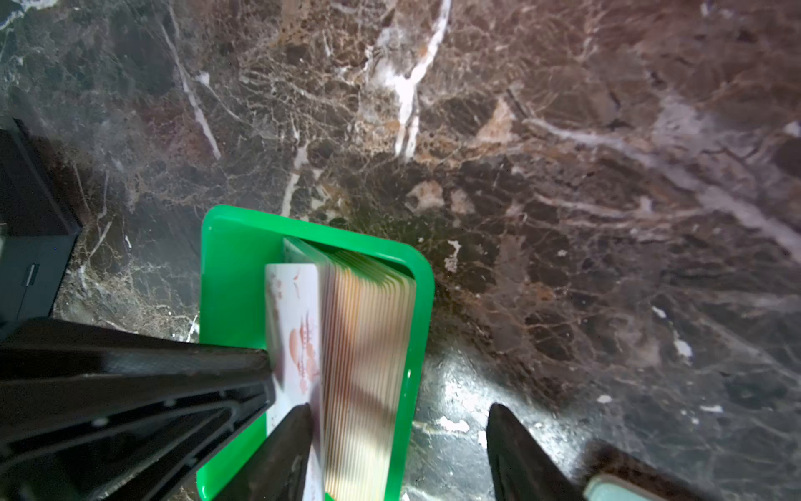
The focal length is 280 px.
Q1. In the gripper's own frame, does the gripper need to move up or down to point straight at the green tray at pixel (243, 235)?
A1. To aim directly at the green tray at pixel (243, 235), the end effector must shift, in its own frame, up.

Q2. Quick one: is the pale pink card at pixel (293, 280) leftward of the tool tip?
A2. Yes.

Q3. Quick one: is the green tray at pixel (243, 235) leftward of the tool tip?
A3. Yes.

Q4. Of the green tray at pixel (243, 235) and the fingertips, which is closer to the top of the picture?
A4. The green tray at pixel (243, 235) is closer to the top edge than the fingertips.

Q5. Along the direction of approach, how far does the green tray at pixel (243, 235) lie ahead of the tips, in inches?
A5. 1.8in.

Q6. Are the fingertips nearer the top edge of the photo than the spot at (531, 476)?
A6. Yes.

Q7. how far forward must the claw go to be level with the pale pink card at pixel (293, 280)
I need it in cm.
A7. About 2.9cm along the axis.

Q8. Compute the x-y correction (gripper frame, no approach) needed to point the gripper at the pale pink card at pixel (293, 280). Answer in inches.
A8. It's 1.5in to the left and 1.3in up in the gripper's frame.

